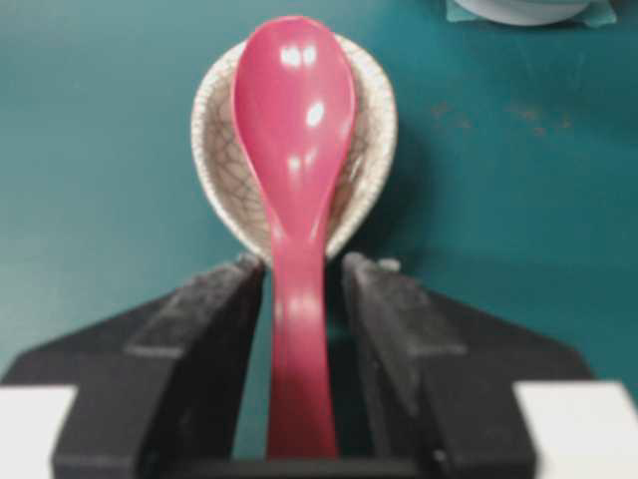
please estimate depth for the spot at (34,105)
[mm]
244 millimetres
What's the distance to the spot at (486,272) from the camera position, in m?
0.203 metres
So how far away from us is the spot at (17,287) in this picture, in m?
0.204 metres
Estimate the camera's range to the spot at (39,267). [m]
0.208 metres
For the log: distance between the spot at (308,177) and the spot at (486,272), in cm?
6.3 centimetres
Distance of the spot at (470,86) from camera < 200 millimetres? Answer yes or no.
No
